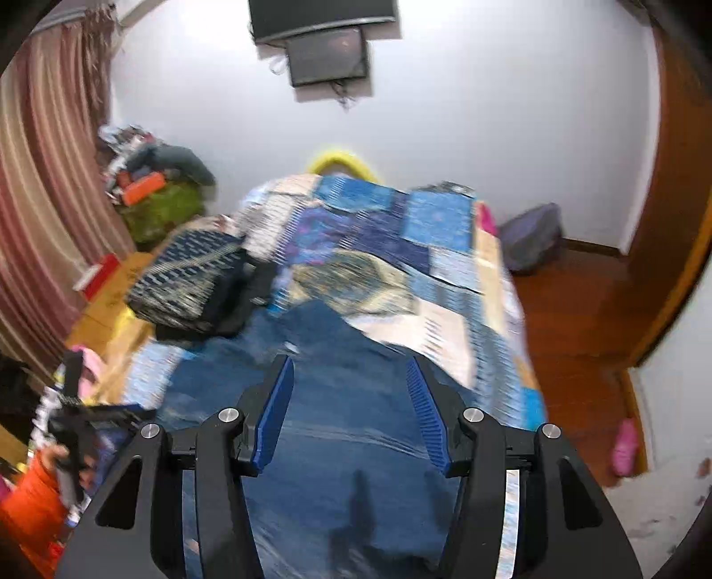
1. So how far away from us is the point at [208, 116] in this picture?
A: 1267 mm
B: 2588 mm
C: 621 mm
A
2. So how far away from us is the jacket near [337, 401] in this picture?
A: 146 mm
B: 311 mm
B
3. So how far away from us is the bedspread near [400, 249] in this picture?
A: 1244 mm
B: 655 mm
B
